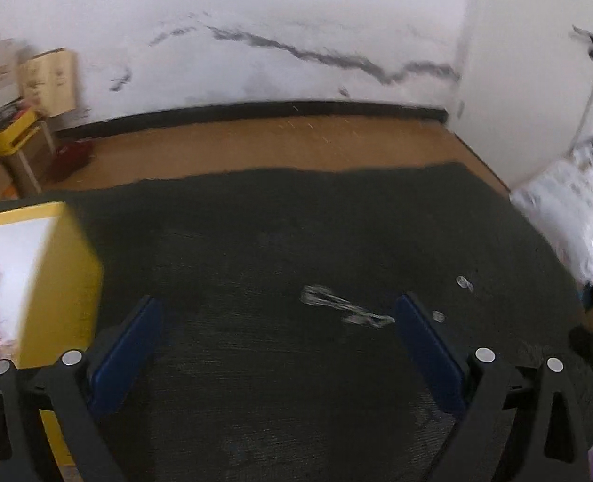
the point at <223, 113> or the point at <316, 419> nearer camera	The point at <316, 419>
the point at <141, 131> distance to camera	1.37 meters
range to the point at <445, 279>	0.32 meters
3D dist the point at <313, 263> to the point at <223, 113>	1.37 meters
